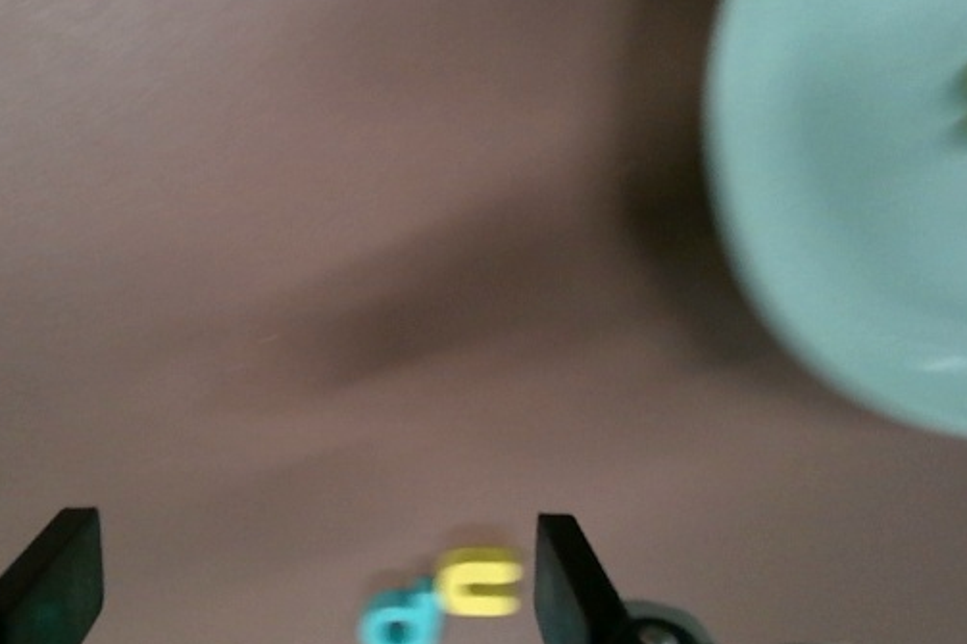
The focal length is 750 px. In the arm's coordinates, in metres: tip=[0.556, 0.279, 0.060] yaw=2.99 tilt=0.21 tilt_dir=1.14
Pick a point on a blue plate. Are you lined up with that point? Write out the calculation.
Blue plate: at (844, 154)
Where the gripper would land: (349, 383)
Gap right in the image ≈ 0.131 m
Gap up in the image ≈ 0.073 m
Image right, in the arm's axes = (cos(yaw), sin(yaw)) = (cos(2.99), sin(2.99)) = (-0.989, 0.151)
Image up, in the arm's axes = (-sin(yaw), cos(yaw)) = (-0.151, -0.989)
Move = gap right × image right + gap up × image up = 0.131 × (-0.989, 0.151) + 0.073 × (-0.151, -0.989) = (-0.141, -0.052) m
New position = tip + move = (0.556, 0.279) + (-0.141, -0.052) = (0.415, 0.227) m
Length of the move = √((-0.141)² + (-0.052)²) = 0.150 m
Lined up (within 0.02 m)? 0.150 ≥ 0.02, so no
